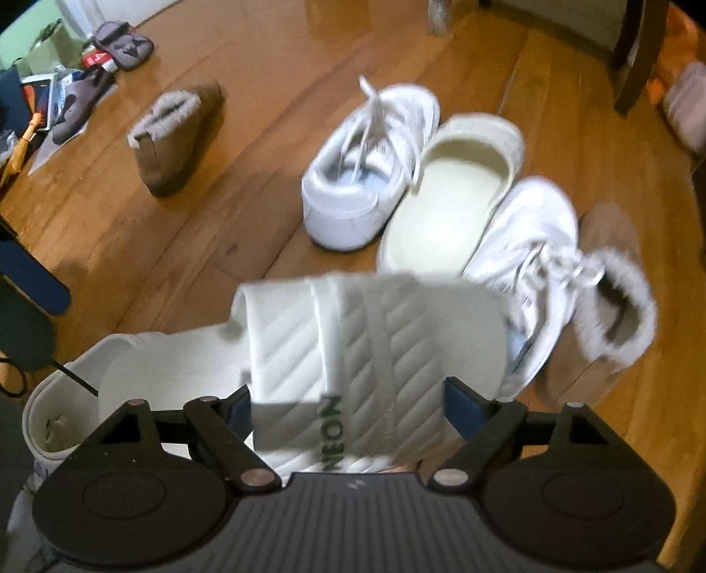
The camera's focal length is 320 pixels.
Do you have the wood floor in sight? yes
